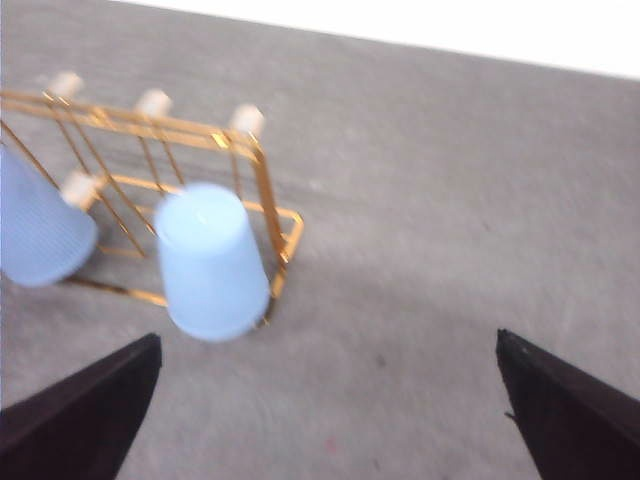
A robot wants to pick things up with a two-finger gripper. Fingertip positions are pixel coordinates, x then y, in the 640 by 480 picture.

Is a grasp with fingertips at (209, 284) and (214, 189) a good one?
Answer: No

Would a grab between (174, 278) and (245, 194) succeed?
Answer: No

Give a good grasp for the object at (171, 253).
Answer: [[148, 258], [267, 236]]

